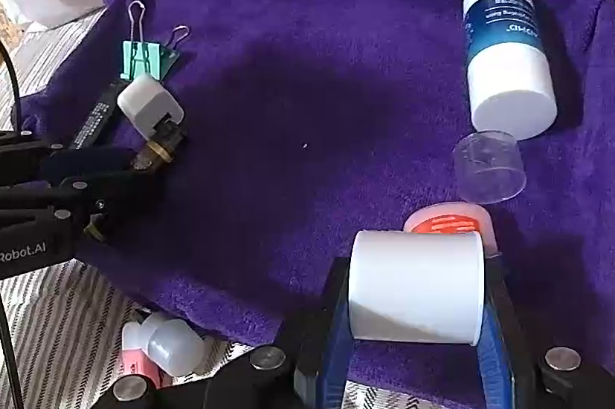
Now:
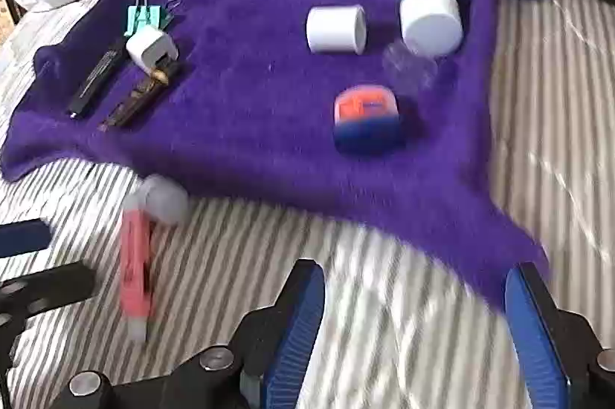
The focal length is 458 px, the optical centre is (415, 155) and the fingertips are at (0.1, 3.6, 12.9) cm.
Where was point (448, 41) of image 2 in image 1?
[539, 122]
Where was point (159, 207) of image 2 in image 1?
[166, 358]
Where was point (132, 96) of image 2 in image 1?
[127, 176]
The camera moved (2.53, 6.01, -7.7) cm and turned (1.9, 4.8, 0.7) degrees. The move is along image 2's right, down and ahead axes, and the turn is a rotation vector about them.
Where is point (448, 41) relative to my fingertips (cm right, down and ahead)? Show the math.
In image 1: (539, 122)
Lens distortion: small
Corrected for the turn = (539, 122) rotated by (-1.9, -4.8, -0.7) degrees = (498, 136)
Shift in y = 136 - 41 = 95 px
Pixels from centre = 136 - 155 = -19 px
Depth = (focal length × move down - pixels from centre × move ahead) / shift = (458 × 6.01 - (-19) × (-7.7)) / 95 = (2752.58 - 146.3) / 95 = 2606.28 / 95 = 27.4 cm
Right of the camera ≈ 2.0 cm
Down from the camera ≈ -7.0 cm
Offset = (right, down, depth) - fingertips = (2.0, -7.0, 27.4) - (0.1, 3.6, 12.9) = (1.9, -10.6, 14.5) cm
Between the fingers? no
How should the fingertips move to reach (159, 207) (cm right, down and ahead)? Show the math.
In image 1: (166, 358)
Lens distortion: too large to triangulate
Depth ≈ 21.5 cm
Right of the camera ≈ -13.6 cm
Down from the camera ≈ 2.8 cm
Offset = (right, down, depth) - fingertips = (-13.6, 2.8, 21.5) - (0.1, 3.6, 12.9) = (-13.7, -0.8, 8.6) cm
Between the fingers? no
